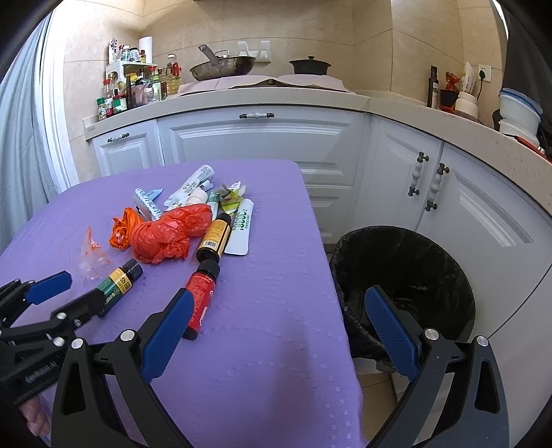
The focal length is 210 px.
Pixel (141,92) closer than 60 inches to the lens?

Yep.

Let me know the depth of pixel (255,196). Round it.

12 inches.

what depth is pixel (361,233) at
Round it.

14 inches.

